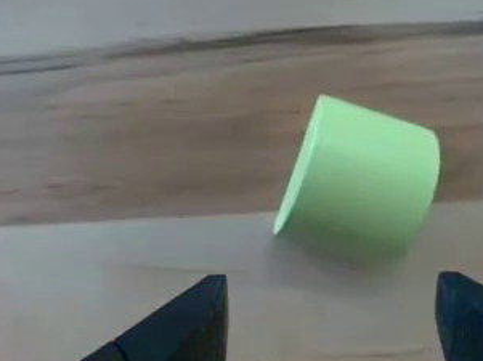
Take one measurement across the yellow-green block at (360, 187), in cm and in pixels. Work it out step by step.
Actual size ≈ 3.5 cm
Edge pixels: (339, 252), (386, 114)
Size in the image = √((386 − 339)² + (252 − 114)²) = 146 px
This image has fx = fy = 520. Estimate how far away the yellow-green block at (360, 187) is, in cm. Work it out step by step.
Distance from the camera = focal length × actual size ÷ size in the image = 520 × 3.5 ÷ 146 = 12.5 cm
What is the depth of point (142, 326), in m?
0.079
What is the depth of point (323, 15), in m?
0.120
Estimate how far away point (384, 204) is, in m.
0.118
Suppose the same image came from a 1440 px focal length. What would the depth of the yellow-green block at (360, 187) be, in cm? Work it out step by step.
Distance from the camera = focal length × actual size ÷ size in the image = 1440 × 3.5 ÷ 146 = 34.5 cm
